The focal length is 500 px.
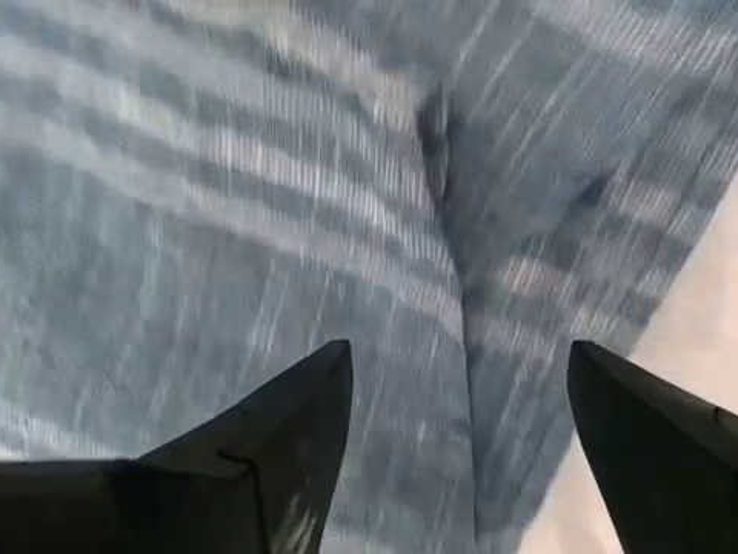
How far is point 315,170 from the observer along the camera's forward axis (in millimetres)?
140

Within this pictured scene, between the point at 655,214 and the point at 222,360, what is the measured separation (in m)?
0.13

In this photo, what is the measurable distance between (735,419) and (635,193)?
6.9 centimetres

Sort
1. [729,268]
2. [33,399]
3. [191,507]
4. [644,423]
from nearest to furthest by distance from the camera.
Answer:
[191,507]
[644,423]
[729,268]
[33,399]

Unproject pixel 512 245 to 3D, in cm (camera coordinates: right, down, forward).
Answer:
(3.8, -0.8, 12.9)

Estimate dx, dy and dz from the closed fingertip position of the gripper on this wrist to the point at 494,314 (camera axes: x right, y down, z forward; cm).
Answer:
(1.4, -0.9, 2.5)

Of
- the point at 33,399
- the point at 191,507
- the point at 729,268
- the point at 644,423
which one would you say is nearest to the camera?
the point at 191,507

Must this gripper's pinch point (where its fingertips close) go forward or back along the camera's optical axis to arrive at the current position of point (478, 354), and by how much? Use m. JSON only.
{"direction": "forward", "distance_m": 0.028}

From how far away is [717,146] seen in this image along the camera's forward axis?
4.37 inches

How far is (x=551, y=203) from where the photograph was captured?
0.12 meters

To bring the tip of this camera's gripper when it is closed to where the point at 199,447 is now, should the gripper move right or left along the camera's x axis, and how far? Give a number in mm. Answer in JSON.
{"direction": "left", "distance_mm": 41}

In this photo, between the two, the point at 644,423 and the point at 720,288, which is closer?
the point at 644,423

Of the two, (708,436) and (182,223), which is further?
(182,223)

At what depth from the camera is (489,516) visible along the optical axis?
142 mm

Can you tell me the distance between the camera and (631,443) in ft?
0.25

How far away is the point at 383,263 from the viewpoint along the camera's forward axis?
138 mm

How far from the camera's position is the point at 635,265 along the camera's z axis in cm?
12.2

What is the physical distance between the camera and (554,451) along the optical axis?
0.446 ft

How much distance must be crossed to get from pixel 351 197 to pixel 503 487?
93mm

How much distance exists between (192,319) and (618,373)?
0.12m

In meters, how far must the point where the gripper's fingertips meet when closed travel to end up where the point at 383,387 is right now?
0.04

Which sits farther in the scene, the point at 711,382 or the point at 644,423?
the point at 711,382

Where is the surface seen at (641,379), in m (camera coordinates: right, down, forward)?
(0.046, 0.017, 0.080)

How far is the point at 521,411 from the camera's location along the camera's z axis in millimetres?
135

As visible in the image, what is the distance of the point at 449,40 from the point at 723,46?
0.207ft

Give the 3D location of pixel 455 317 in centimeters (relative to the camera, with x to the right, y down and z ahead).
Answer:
(2.4, 1.1, 13.6)

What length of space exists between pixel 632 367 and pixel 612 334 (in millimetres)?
45
